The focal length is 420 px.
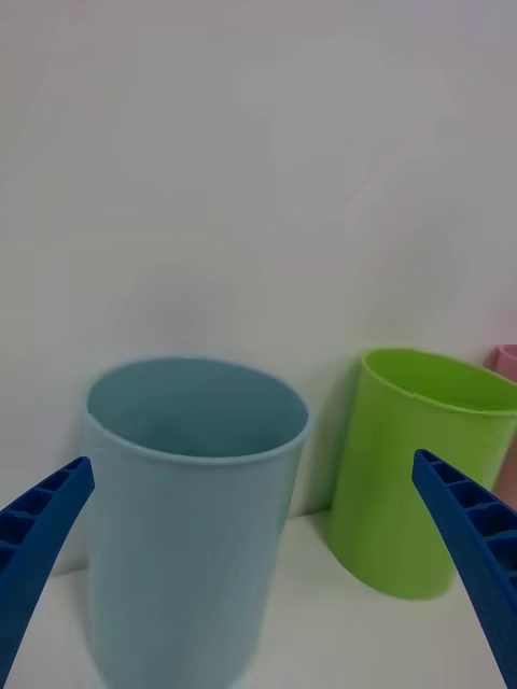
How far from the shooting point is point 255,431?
0.38 metres

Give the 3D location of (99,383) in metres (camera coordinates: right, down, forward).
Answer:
(-0.118, 0.028, 0.316)

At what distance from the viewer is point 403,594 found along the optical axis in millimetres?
431

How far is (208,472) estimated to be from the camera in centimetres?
23.8

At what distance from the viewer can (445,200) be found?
45.3cm

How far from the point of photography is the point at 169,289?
36.5cm

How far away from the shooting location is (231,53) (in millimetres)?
318

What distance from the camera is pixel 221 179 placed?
349 millimetres

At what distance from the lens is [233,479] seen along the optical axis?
0.24 meters

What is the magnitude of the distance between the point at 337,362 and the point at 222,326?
0.15 m

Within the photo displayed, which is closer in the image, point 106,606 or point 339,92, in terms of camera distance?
point 106,606

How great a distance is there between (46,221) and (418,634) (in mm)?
485

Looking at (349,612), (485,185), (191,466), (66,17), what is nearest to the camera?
(191,466)

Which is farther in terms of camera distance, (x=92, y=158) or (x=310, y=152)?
(x=310, y=152)

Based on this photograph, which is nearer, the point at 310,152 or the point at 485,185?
the point at 310,152

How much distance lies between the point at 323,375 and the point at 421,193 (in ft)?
0.71

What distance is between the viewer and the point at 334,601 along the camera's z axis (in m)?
0.42

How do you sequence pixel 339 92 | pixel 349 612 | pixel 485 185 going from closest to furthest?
pixel 339 92 → pixel 349 612 → pixel 485 185

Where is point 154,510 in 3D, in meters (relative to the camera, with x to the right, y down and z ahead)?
(-0.061, 0.097, 0.250)

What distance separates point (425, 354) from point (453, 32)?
0.32 m

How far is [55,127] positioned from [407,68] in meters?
0.31

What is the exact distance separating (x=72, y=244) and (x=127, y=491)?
0.19m

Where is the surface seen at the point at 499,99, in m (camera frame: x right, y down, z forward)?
(0.250, -0.256, 0.433)
